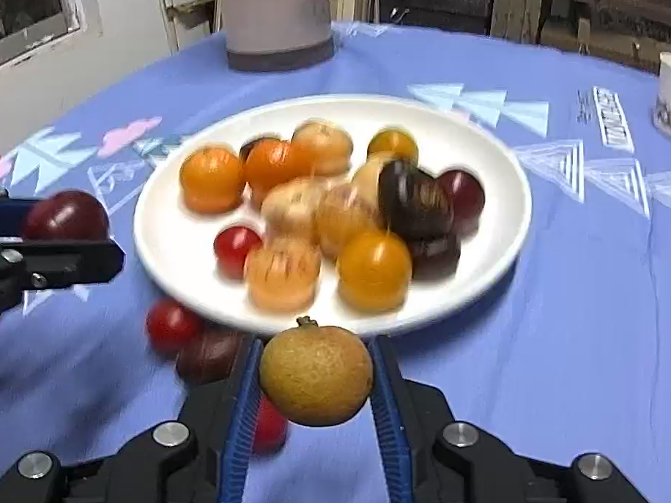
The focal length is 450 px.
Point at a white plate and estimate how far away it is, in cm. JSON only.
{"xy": [175, 241], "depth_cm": 28.6}
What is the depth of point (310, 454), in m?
0.184
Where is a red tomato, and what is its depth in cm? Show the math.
Location: (236, 241)
Endpoints: (221, 271), (247, 226)
Size in the image = sqrt((247 - 221)^2 + (271 - 226)^2) = 52 px
Real size: about 3.0 cm
Distance = focal length * real size / size in the image = 450 * 3.0 / 52 = 26.0 cm
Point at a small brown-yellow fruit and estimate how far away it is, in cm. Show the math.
Location: (313, 370)
Endpoints: (261, 358), (369, 391)
Size in the image = sqrt((369 - 261)^2 + (391 - 358)^2) = 113 px
Real size: about 2.8 cm
Distance = focal length * real size / size in the image = 450 * 2.8 / 113 = 11.2 cm
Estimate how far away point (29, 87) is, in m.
1.158
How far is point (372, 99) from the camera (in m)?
0.378
